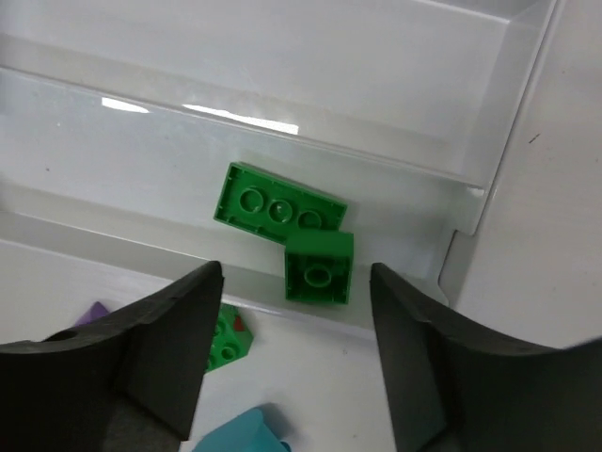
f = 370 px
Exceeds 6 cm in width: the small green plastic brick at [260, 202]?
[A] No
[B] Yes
A
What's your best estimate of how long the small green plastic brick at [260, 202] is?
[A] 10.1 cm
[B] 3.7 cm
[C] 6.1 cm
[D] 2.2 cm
C
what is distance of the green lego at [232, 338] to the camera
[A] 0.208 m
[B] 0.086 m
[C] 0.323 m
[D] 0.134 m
A
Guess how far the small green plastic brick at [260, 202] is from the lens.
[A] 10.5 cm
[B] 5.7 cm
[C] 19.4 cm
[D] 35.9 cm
C
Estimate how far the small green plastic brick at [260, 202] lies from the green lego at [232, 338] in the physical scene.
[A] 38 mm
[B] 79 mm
B
